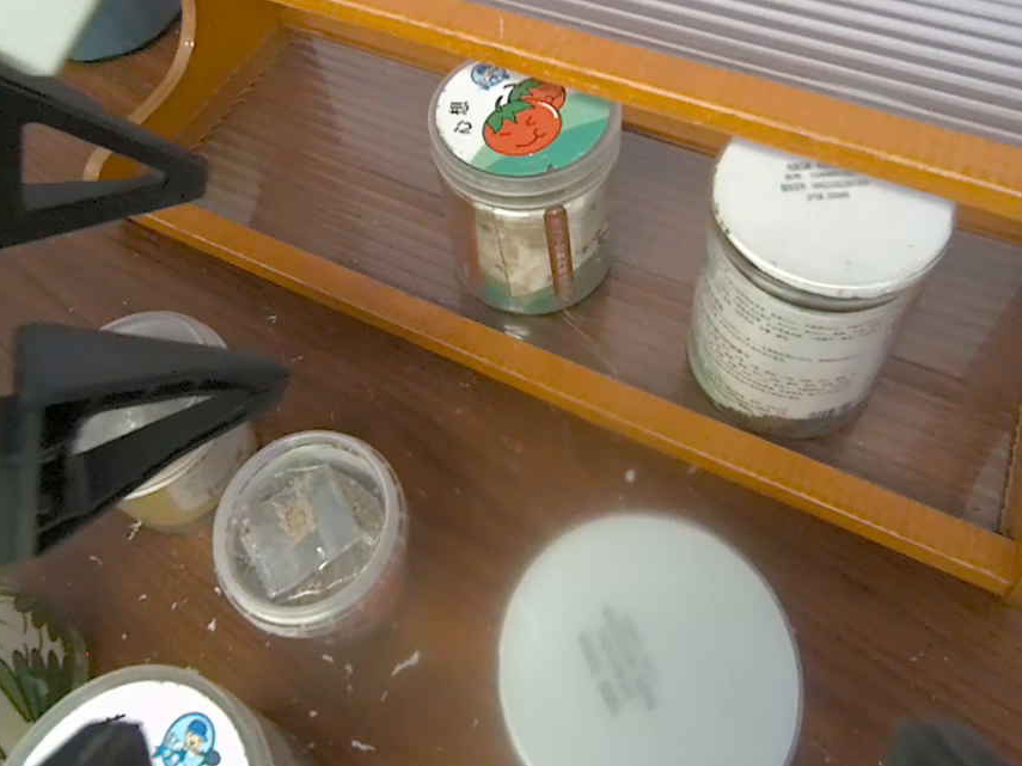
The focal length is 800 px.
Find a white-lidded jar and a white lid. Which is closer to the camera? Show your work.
White-lidded jar: pixel (825, 249), depth ≈ 28.3 cm
White lid: pixel (650, 686), depth ≈ 22.6 cm
Comparison: 22.6 < 28.3
Answer: white lid
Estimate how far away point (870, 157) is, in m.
0.25
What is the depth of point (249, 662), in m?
0.34
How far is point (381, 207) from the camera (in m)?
0.48
